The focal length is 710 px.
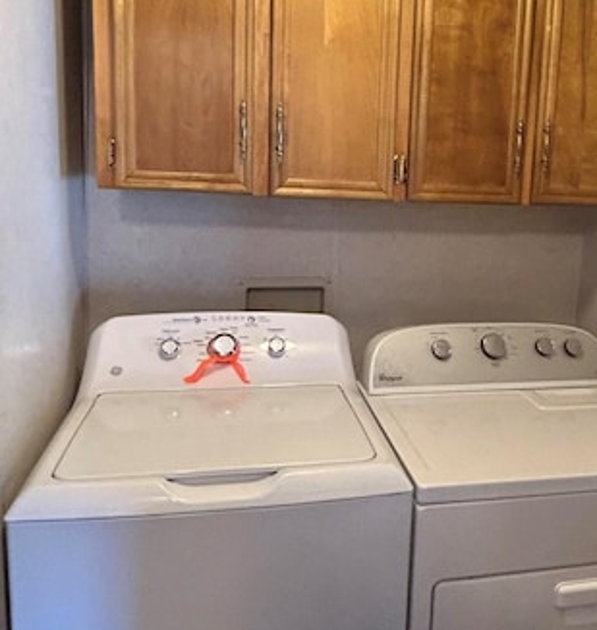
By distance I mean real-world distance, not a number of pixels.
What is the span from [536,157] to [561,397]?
647 mm

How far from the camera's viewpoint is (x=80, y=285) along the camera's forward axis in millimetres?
2014

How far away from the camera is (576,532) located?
1.36 m

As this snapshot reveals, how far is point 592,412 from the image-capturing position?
5.69 ft

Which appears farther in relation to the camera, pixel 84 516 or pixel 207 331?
pixel 207 331

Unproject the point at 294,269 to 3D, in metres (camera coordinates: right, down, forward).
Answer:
(0.00, -0.14, 2.15)

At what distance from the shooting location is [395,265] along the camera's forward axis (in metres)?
2.19

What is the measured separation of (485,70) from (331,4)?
414 millimetres

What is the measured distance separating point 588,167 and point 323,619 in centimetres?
131

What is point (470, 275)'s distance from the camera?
2229 mm

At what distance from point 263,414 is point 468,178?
79 cm

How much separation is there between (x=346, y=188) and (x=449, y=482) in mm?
789

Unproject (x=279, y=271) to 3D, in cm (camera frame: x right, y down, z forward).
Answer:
(-5, -13, 214)

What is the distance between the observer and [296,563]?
1.29 m

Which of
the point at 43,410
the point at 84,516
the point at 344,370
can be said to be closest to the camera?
the point at 84,516

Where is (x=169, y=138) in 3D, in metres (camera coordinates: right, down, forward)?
(-0.29, -0.41, 1.70)

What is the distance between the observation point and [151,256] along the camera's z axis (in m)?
2.09

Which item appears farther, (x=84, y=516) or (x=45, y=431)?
(x=45, y=431)

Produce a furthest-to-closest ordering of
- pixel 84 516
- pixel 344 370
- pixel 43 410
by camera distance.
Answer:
pixel 344 370 → pixel 43 410 → pixel 84 516

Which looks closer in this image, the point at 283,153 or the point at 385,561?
the point at 385,561

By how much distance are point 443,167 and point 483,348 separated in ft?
1.72

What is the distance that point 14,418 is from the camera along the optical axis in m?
1.41

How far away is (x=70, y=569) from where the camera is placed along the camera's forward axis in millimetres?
1257
